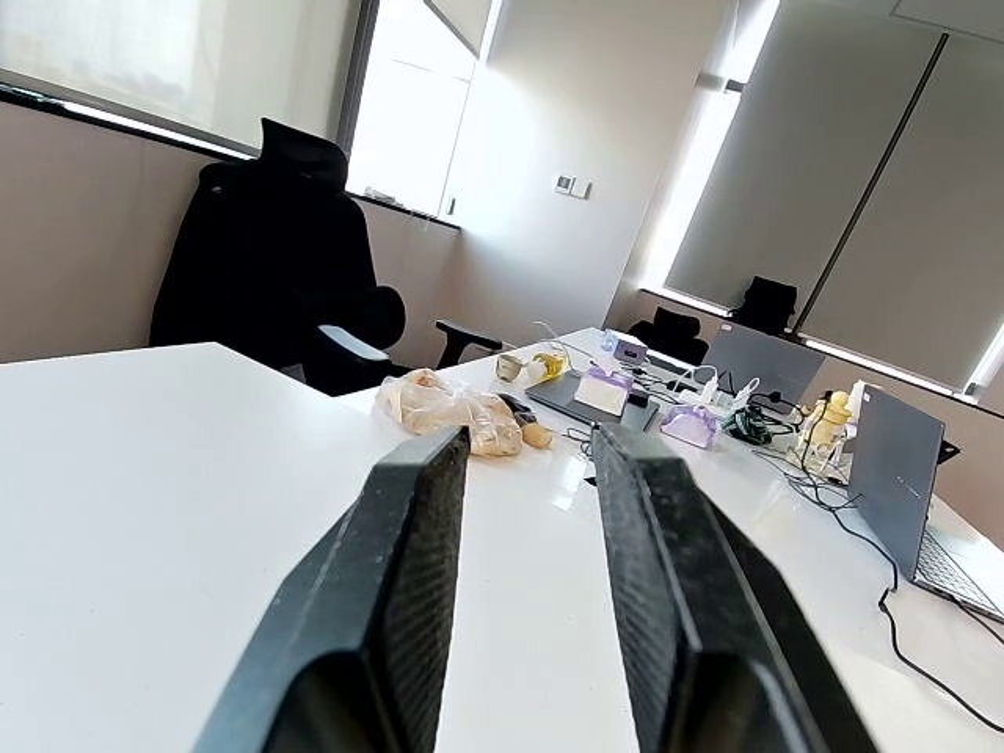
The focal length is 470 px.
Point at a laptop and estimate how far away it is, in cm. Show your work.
Position in the image: (894, 466)
Edges: (865, 389), (960, 601)
Size in the image = sqrt((960 - 865)**2 + (601 - 389)**2) = 232 px
Real size ~ 40.4 cm
Depth = focal length * real size / size in the image = 470 * 40.4 / 232 = 81.8 cm
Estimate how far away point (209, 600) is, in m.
0.31
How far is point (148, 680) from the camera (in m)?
0.25
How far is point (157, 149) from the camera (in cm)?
107.9
